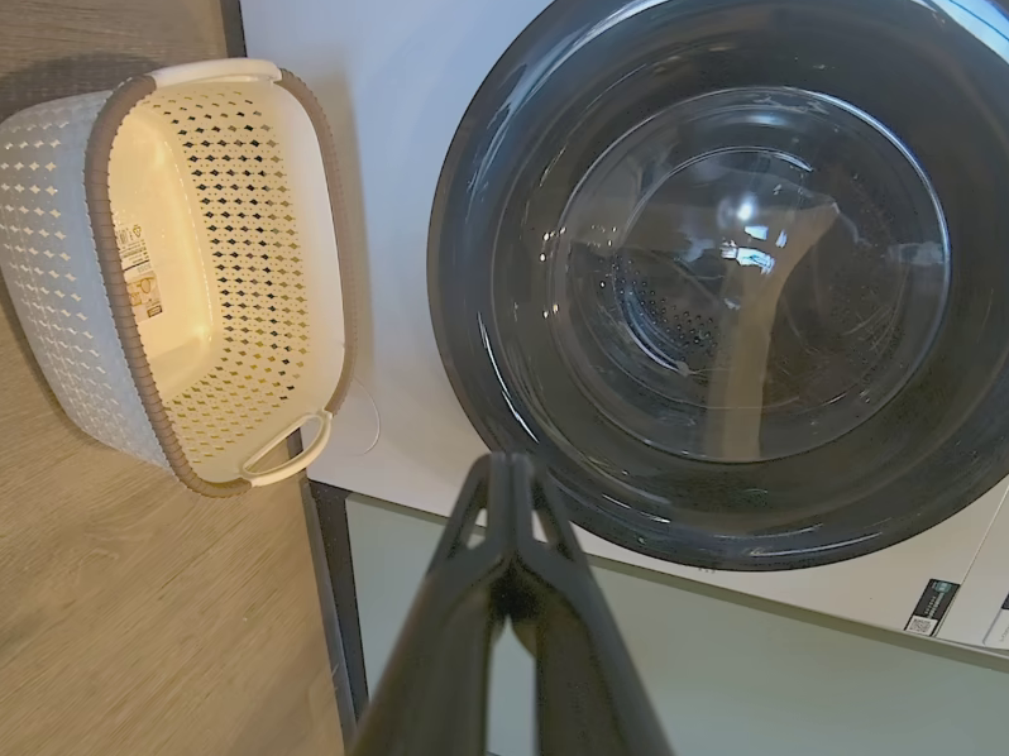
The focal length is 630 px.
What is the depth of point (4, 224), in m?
0.37
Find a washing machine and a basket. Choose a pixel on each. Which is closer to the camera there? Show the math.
Washing machine: pixel (828, 229), depth: about 49.3 cm
Basket: pixel (154, 189), depth: about 55.3 cm
Compare the depths: 49.3 < 55.3
Closer to the camera: washing machine
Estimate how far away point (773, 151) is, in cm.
48.6
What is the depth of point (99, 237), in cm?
33.2
